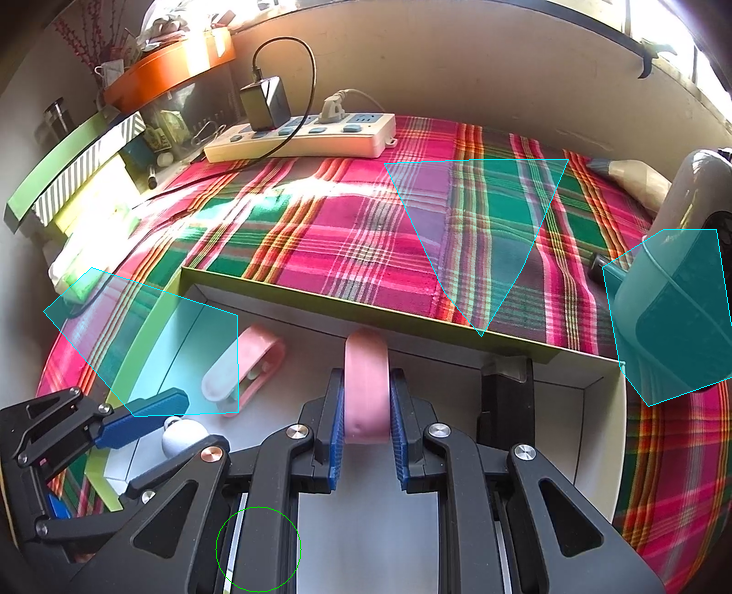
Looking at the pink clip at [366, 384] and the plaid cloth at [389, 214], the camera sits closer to the pink clip.
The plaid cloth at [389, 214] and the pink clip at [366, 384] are 13.2 centimeters apart.
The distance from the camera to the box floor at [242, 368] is 11.7 centimeters.
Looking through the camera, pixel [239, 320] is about 15.9 centimeters away.
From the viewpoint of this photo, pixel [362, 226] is 19.4 centimeters away.
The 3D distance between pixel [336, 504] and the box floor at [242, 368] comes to 7.5 centimeters.
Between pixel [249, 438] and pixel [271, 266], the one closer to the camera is pixel [249, 438].
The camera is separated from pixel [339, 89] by 36.2 centimeters.
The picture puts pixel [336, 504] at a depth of 10.2 centimeters.
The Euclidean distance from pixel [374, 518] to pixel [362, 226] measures 17.7 centimeters.
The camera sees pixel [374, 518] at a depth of 9.7 centimeters.
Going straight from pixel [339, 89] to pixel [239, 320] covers 42.1 centimeters.
